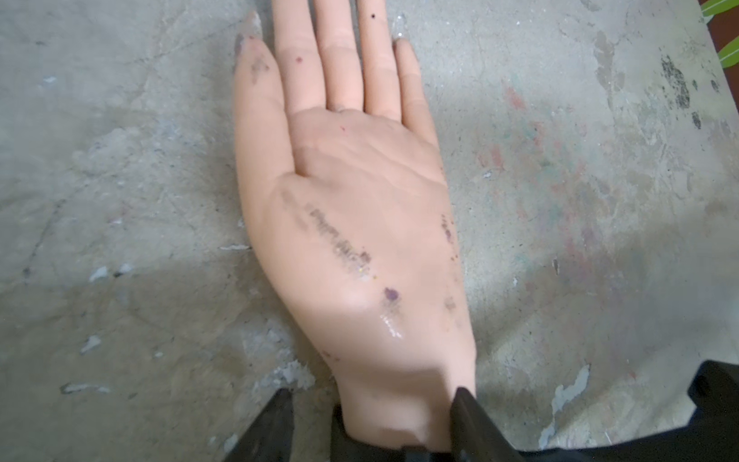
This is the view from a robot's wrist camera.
estimated depth of point column 143, row 29	120mm.
Distance (point column 567, row 4, point column 492, row 4)	97mm.
point column 567, row 4 camera distance	259mm.
which farther point column 492, row 4 vs point column 409, row 266	Point column 492, row 4.
depth reading for point column 117, row 168	108mm.
line length point column 138, row 19 to point column 143, row 29	4mm.
estimated 3D distance, point column 409, row 266 to point column 117, row 168	106mm.
camera-to-point column 42, row 450 distance	88mm.
